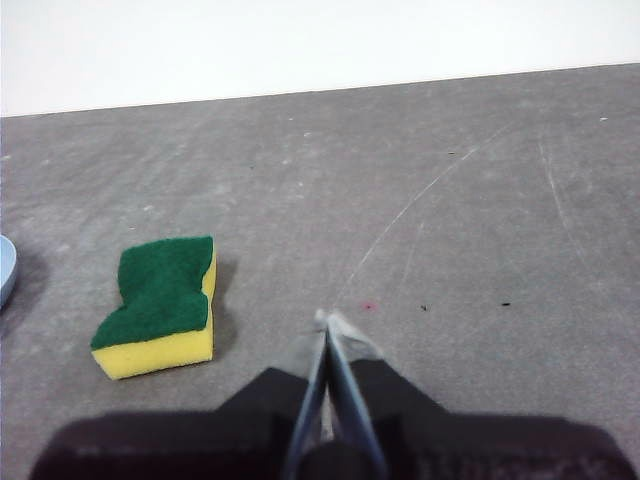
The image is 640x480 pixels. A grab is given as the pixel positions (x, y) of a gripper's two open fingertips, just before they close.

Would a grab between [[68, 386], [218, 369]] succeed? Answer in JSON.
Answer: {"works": false, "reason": "slips"}

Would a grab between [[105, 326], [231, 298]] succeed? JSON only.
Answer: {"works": true}

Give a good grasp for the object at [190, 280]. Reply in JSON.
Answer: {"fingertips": [[102, 315], [229, 299]]}

